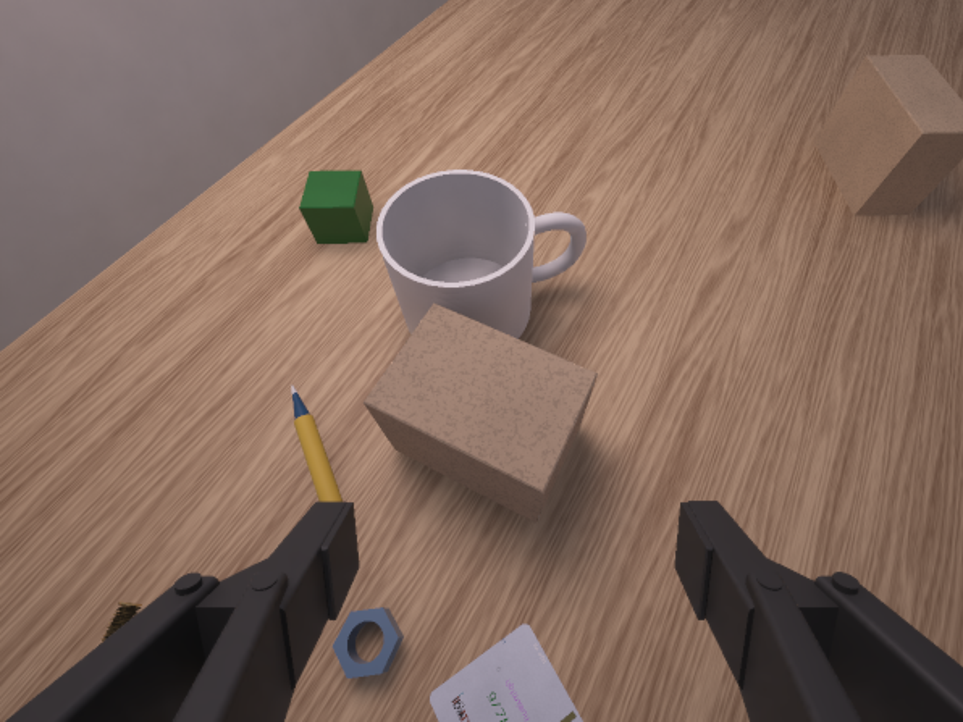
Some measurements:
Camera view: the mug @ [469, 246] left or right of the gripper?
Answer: Left.
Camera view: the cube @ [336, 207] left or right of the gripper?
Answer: Left.
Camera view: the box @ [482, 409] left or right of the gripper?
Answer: Left.
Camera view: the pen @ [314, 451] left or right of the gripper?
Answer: Left.
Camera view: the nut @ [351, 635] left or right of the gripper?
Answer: Left.
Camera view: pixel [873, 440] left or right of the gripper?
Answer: Right.
